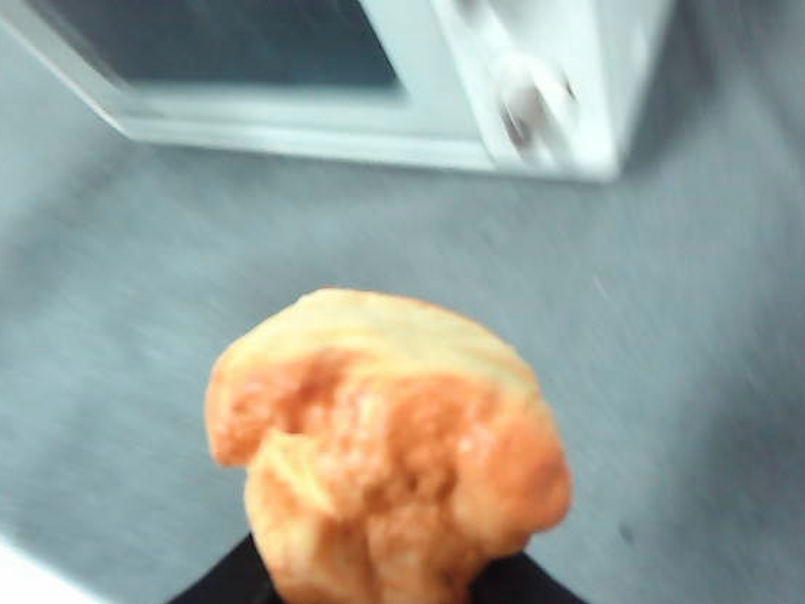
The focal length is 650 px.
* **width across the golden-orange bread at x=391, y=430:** 43 mm
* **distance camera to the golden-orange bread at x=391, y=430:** 77 mm
